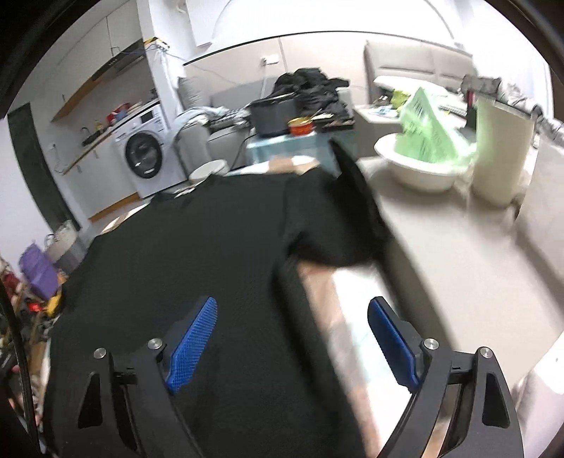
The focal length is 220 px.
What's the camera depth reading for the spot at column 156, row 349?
about 6.6 cm
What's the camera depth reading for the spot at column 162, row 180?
about 190.6 cm
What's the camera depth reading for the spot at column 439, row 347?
about 6.4 cm
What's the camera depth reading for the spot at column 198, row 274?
about 25.8 cm
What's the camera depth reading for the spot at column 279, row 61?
about 178.5 cm
